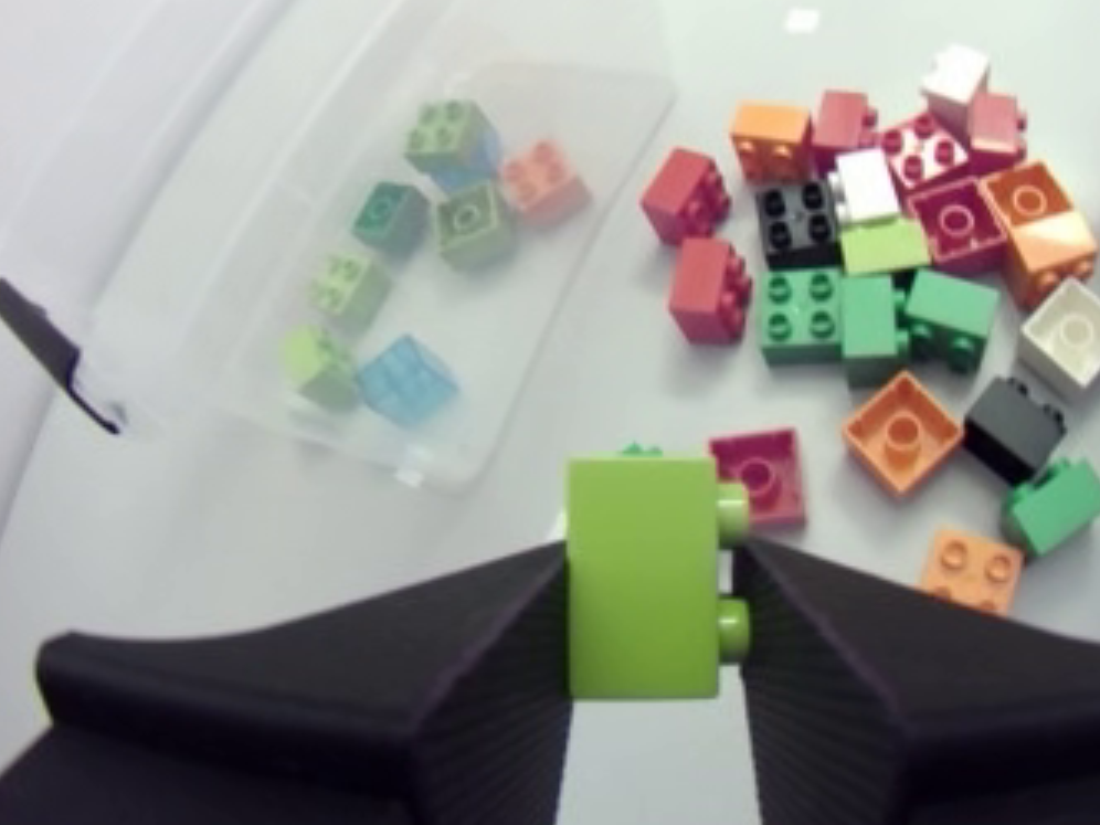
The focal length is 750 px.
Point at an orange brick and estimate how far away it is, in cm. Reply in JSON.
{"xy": [972, 564], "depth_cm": 22.6}
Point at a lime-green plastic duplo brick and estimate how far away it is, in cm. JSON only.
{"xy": [657, 511], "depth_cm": 9.7}
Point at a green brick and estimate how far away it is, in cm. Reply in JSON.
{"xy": [803, 293], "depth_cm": 28.2}
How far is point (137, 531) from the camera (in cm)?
36.7
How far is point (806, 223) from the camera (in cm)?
29.0
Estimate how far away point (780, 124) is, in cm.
30.2
